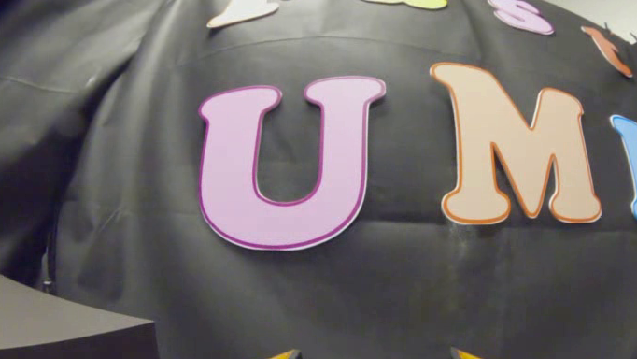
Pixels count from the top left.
Which is further into the scene, the spot at pixel [225, 283] or the spot at pixel [251, 100]? Use a full sentence. In this photo, of the spot at pixel [225, 283] and the spot at pixel [251, 100], the more distant one is the spot at pixel [251, 100].
Give me the depth of the spot at pixel [161, 119]. Measure in centimeters. Use a full sentence. Along the camera's viewing axis, the spot at pixel [161, 119] is 47.2 cm out.
Are the camera and the spot at pixel [508, 356] more than 20 cm apart? Yes
How far is the spot at pixel [508, 354] from where the picture was taken (centimeters)? Use a full sentence. The distance between the lens and the spot at pixel [508, 354] is 26.2 cm.
Please tell me the depth of the spot at pixel [201, 285] as seen from the camera. Measure in centimeters. Use a full sentence. From the viewpoint of this photo, the spot at pixel [201, 285] is 35.0 cm away.
Measure the straight-line distance from the spot at pixel [225, 283] to the spot at pixel [161, 119]. Measure in centimeters. Use a full sentence. The vector from the spot at pixel [225, 283] to the spot at pixel [161, 119] has a length of 33.5 cm.
